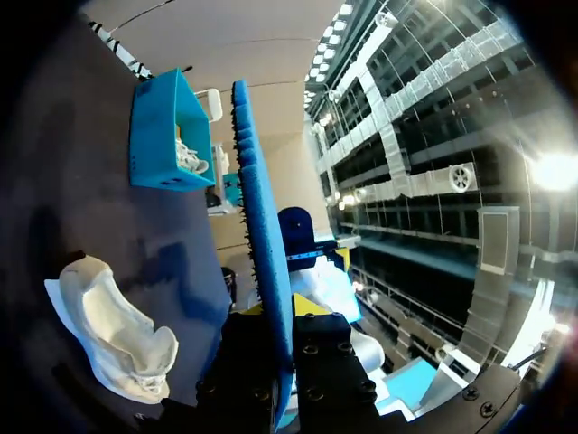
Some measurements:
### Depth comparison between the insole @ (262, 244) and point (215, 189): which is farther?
point (215, 189)

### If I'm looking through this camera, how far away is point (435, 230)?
4.06 m

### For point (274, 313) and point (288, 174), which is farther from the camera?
point (288, 174)

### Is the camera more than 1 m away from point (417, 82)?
yes

